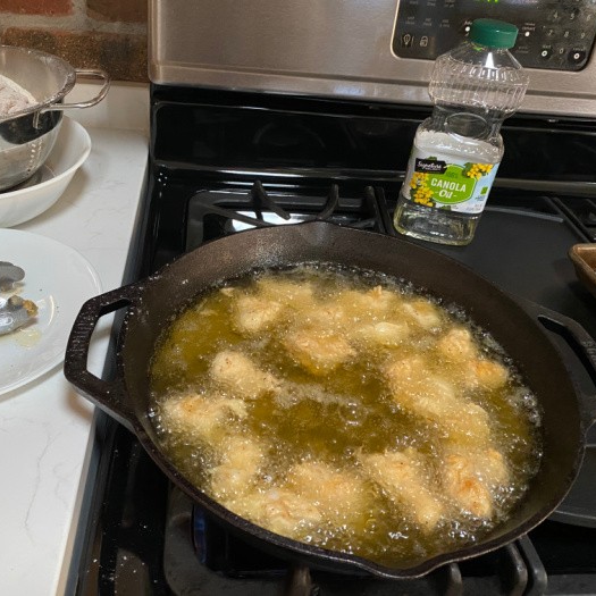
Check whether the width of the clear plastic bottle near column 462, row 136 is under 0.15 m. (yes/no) Yes
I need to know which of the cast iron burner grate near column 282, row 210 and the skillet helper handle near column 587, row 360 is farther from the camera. The cast iron burner grate
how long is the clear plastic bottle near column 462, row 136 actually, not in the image 0.255 m
